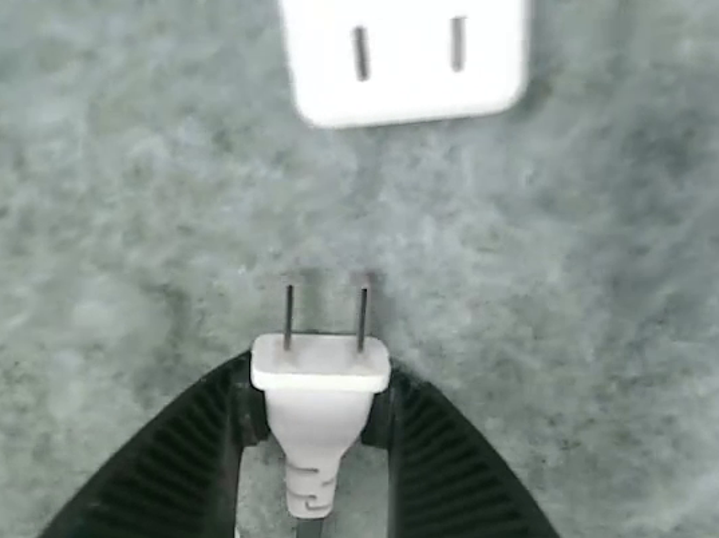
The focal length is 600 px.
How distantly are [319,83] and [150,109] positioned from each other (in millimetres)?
35

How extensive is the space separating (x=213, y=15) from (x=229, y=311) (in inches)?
2.00

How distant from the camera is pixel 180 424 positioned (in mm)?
98

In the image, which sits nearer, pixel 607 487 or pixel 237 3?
pixel 237 3

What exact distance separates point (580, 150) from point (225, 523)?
8.2 centimetres

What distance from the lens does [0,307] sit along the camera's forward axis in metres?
0.111

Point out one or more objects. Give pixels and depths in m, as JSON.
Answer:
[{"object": "outlet socket", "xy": [405, 35], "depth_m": 0.076}, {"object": "white plug", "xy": [316, 415], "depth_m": 0.106}]

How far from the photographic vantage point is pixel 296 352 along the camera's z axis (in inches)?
4.18

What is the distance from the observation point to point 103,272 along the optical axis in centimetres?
10.8

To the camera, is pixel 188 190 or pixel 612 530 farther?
pixel 612 530

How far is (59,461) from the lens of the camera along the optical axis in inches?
4.96

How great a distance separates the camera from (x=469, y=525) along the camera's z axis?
84 millimetres

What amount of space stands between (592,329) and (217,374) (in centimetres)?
7.1

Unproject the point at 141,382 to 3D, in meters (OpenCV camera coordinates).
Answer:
(-0.043, 0.022, 0.119)

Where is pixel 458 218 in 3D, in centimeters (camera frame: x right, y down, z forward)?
(1.7, -0.9, 10.7)

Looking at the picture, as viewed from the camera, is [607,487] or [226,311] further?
[607,487]

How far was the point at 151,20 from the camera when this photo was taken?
3.61 inches

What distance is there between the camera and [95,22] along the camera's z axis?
0.092 m
